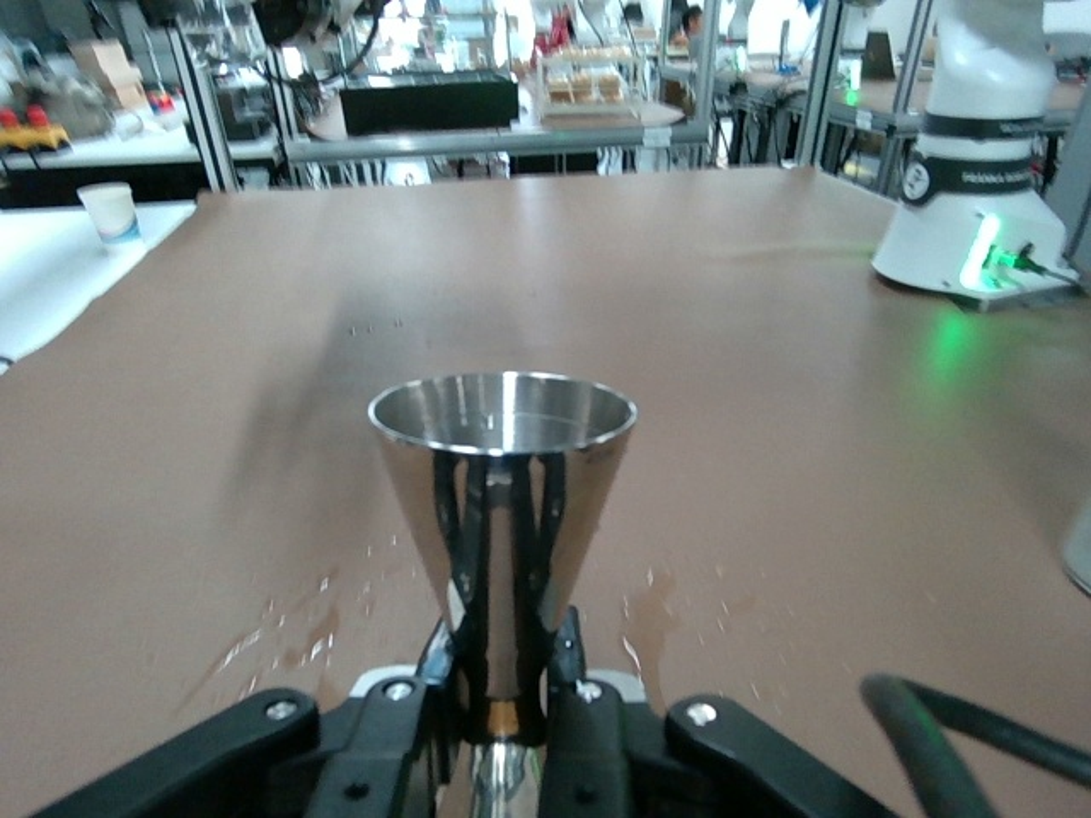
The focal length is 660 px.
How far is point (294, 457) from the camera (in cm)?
50.5
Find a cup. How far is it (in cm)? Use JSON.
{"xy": [108, 200], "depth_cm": 94.7}
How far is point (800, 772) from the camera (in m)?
0.10
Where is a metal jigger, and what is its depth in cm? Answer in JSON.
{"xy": [502, 460], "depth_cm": 9.5}
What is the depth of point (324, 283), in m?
0.83
